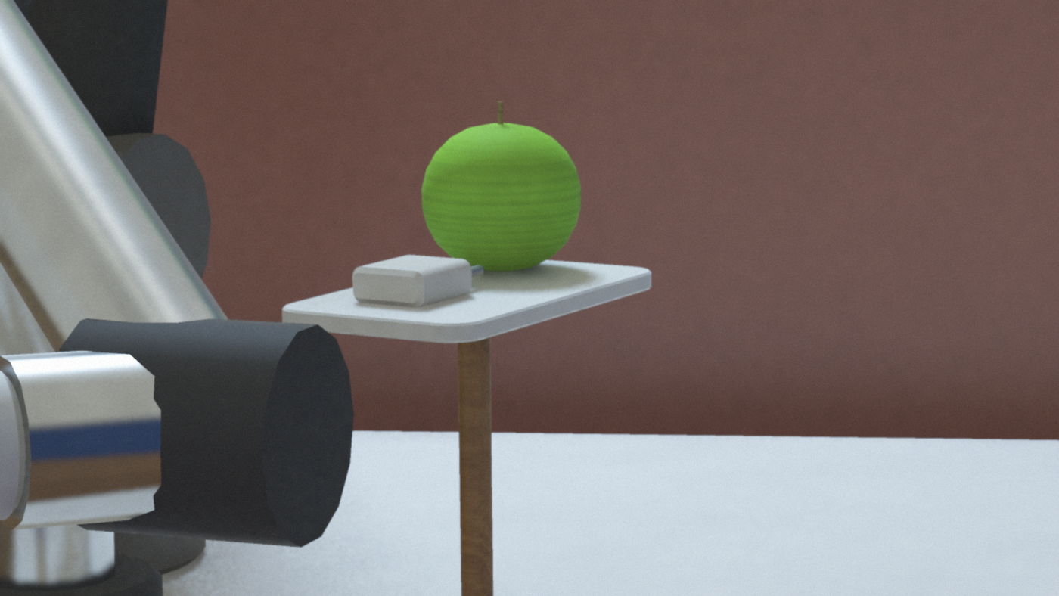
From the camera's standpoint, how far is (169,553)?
147.1 cm

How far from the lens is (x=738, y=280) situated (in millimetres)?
1872

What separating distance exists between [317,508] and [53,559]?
319mm

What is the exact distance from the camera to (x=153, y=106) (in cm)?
148.4

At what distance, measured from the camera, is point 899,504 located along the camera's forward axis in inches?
63.35

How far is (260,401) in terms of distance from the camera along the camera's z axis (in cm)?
97.9

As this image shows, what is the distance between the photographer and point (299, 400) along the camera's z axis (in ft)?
3.29

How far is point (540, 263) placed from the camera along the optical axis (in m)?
1.34

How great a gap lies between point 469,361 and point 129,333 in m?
0.28

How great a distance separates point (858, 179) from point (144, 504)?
930 mm

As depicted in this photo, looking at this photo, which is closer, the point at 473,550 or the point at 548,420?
the point at 473,550

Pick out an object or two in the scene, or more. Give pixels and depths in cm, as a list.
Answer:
- charger [413,280]: 121.3 cm

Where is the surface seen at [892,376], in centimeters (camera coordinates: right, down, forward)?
(23.2, 5.0, 187.1)

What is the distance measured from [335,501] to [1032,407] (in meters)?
0.92

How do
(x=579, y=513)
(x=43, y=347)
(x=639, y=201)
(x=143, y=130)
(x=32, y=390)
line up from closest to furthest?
(x=32, y=390) < (x=43, y=347) < (x=143, y=130) < (x=579, y=513) < (x=639, y=201)

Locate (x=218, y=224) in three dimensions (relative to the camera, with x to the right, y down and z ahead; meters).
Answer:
(-0.203, -0.048, 1.904)

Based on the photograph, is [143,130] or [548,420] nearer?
[143,130]

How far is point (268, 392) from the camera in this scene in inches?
38.61
